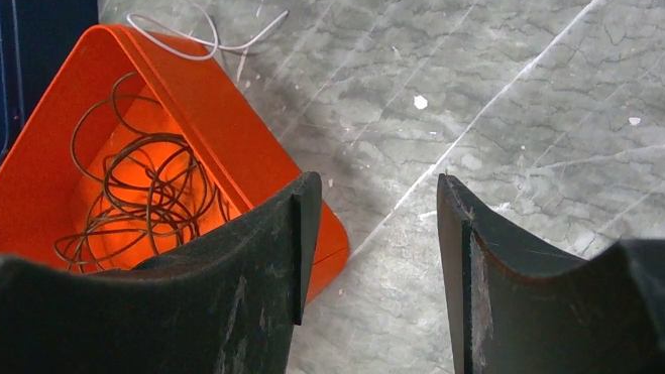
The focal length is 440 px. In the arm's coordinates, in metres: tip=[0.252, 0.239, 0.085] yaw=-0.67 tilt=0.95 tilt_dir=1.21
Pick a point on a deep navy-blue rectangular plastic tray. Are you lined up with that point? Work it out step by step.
Deep navy-blue rectangular plastic tray: at (29, 11)
Going straight down, the gripper lands at: (444, 169)
Gap right in the image ≈ -0.259 m
Gap up in the image ≈ 0.096 m
Image right, in the arm's axes = (cos(yaw), sin(yaw)) = (cos(-0.67), sin(-0.67)) = (0.784, -0.621)
Image up, in the arm's axes = (-sin(yaw), cos(yaw)) = (0.621, 0.784)
Move = gap right × image right + gap up × image up = -0.259 × (0.784, -0.621) + 0.096 × (0.621, 0.784) = (-0.143, 0.236) m
Target = tip + move = (0.252, 0.239) + (-0.143, 0.236) = (0.109, 0.475) m
Distance to move = √((-0.143)² + 0.236²) = 0.276 m
Lined up (within 0.02 m)? 0.276 ≥ 0.02, so no
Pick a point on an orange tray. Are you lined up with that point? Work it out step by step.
Orange tray: at (32, 208)
Going straight down, the gripper lands at: (444, 169)
Gap right in the image ≈ -0.286 m
Gap up in the image ≈ -0.034 m
Image right, in the arm's axes = (cos(yaw), sin(yaw)) = (cos(-0.67), sin(-0.67)) = (0.784, -0.621)
Image up, in the arm's axes = (-sin(yaw), cos(yaw)) = (0.621, 0.784)
Move = gap right × image right + gap up × image up = -0.286 × (0.784, -0.621) + (-0.034) × (0.621, 0.784) = (-0.245, 0.151) m
Target = tip + move = (0.252, 0.239) + (-0.245, 0.151) = (0.007, 0.390) m
Distance to move = √((-0.245)² + 0.151²) = 0.288 m
Lined up (within 0.02 m)? 0.288 ≥ 0.02, so no
